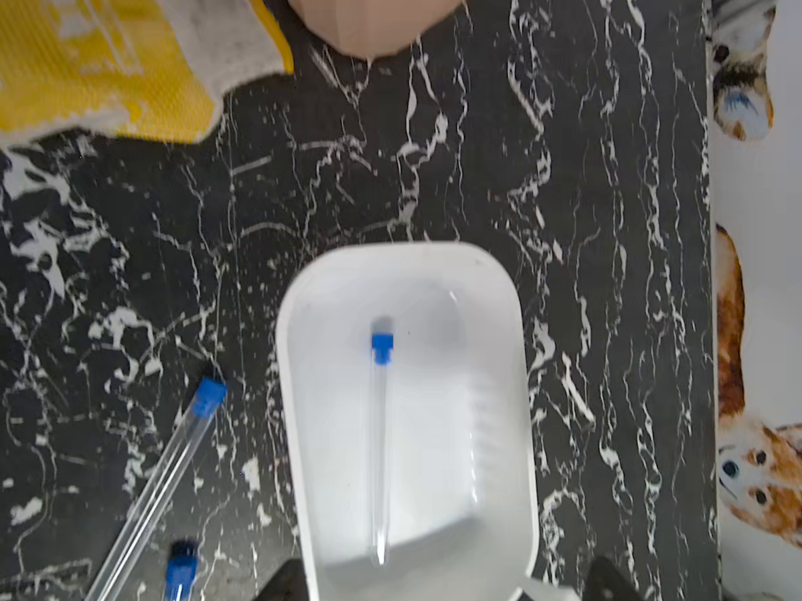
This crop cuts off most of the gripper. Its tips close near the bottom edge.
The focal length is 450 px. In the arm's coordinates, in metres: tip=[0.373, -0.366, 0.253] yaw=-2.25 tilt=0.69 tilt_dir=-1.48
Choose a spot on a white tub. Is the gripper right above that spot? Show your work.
White tub: pixel (289, 422)
Spot straight below the gripper: (289, 426)
Error right in the picture ≈ 0.000 m
Error up in the picture ≈ 0.002 m
Picture right, in the arm's axes = (cos(yaw), sin(yaw)) = (cos(-2.25), sin(-2.25)) = (-0.628, -0.778)
Picture up, in the arm's axes = (-sin(yaw), cos(yaw)) = (0.778, -0.628)
Move = error right × picture right + error up × picture up = 0.000 × (-0.628, -0.778) + 0.002 × (0.778, -0.628) = (0.002, -0.001) m
Target = tip + move = (0.373, -0.366) + (0.002, -0.001) = (0.375, -0.367) m
Distance to move = √(0.002² + (-0.001)²) = 0.002 m
Lined up (within 0.02 m)? 0.002 < 0.02, so yes
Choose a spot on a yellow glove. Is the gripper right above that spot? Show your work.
Yellow glove: pixel (15, 40)
Spot straight below the gripper: (289, 426)
Error right in the picture ≈ -0.121 m
Error up in the picture ≈ 0.188 m
Picture right, in the arm's axes = (cos(yaw), sin(yaw)) = (cos(-2.25), sin(-2.25)) = (-0.628, -0.778)
Picture up, in the arm's axes = (-sin(yaw), cos(yaw)) = (0.778, -0.628)
Move = error right × picture right + error up × picture up = -0.121 × (-0.628, -0.778) + 0.188 × (0.778, -0.628) = (0.222, -0.024) m
Target = tip + move = (0.373, -0.366) + (0.222, -0.024) = (0.595, -0.390) m
Distance to move = √(0.222² + (-0.024)²) = 0.223 m
Lined up (within 0.02 m)? 0.223 ≥ 0.02, so no
